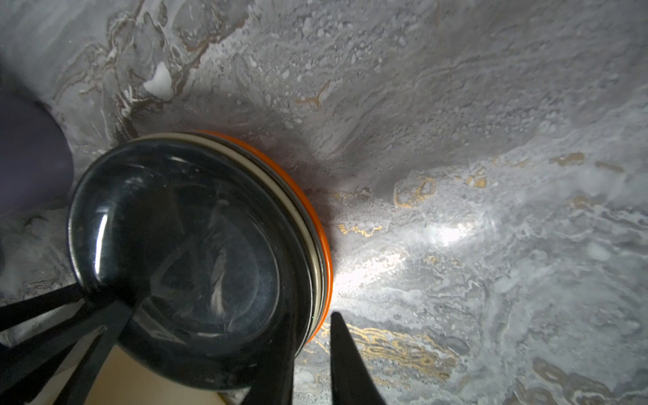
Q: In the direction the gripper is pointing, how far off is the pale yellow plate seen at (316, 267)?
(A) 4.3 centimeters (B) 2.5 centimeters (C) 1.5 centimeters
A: B
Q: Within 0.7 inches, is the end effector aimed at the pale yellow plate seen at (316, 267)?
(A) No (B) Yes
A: B
